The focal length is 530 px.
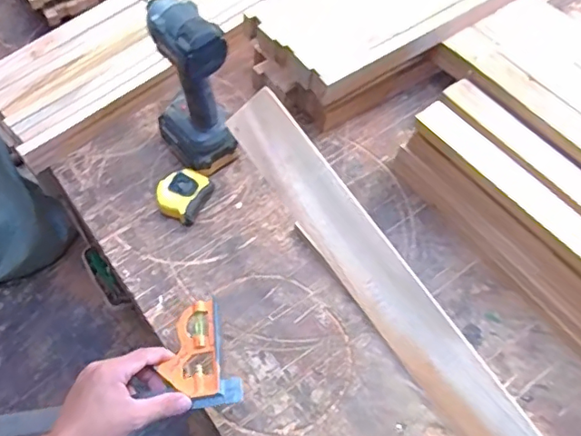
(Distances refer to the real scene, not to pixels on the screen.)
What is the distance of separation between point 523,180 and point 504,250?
3.66 inches

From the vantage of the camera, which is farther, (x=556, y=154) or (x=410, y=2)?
(x=410, y=2)

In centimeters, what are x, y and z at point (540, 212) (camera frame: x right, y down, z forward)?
(31.0, -0.6, 70.1)

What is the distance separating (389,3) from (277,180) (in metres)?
0.549

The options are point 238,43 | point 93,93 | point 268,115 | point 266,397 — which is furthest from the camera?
point 238,43

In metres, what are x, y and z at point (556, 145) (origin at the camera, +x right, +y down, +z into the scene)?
(0.347, -0.093, 0.747)

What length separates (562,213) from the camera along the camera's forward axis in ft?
2.313

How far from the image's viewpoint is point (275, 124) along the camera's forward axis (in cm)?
38.3

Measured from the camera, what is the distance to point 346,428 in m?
0.617

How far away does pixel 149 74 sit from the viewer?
2.723ft

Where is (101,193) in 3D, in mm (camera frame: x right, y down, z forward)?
(-283, -36, 764)

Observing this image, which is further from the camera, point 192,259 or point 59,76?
point 59,76

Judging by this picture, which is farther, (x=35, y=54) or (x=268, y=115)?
(x=35, y=54)

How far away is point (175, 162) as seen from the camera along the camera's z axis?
0.810m

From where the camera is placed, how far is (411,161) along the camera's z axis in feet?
2.513

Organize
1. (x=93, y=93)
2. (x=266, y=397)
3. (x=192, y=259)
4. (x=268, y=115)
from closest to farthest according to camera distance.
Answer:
(x=268, y=115), (x=266, y=397), (x=192, y=259), (x=93, y=93)

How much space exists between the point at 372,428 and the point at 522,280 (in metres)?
0.279

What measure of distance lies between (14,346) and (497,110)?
1450 mm

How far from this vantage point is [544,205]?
0.707 metres

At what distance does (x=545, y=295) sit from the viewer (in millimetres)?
700

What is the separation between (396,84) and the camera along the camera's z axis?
0.904m

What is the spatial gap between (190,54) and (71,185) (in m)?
0.309

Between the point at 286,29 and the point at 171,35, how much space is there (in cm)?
22.8
